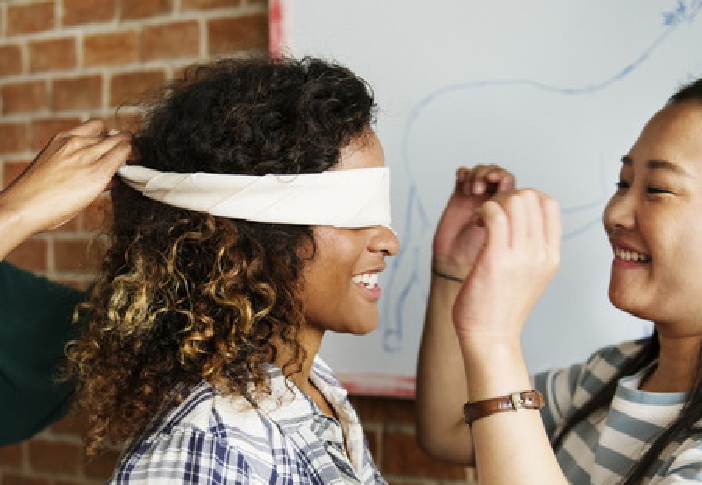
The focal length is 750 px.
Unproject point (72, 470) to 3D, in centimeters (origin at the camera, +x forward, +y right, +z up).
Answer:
(189, -73, -59)

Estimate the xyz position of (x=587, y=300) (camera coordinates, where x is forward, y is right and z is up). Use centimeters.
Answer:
(142, 44, -11)

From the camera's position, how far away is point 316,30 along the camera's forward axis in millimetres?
1597

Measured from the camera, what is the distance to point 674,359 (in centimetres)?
108

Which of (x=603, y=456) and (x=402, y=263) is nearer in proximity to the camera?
(x=603, y=456)

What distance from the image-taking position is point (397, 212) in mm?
1534

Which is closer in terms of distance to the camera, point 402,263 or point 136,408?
point 136,408

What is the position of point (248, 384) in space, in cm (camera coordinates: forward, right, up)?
(93, -13, -18)

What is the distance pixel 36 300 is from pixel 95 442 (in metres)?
0.55

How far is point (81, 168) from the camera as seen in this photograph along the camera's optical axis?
1040 mm

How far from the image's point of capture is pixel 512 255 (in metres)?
0.90

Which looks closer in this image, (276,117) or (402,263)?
(276,117)

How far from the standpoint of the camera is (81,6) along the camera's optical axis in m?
1.89

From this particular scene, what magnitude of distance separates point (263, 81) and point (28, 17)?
124 centimetres

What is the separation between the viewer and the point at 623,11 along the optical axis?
4.49 ft

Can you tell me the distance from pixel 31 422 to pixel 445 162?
98cm

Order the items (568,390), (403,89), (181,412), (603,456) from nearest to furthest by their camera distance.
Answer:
(181,412) < (603,456) < (568,390) < (403,89)

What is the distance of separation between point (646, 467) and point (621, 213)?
1.12 ft

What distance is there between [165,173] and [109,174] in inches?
4.5

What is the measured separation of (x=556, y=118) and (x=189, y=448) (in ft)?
3.09

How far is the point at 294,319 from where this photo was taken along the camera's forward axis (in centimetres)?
103

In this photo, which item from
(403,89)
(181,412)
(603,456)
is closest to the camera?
(181,412)

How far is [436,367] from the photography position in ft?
4.40
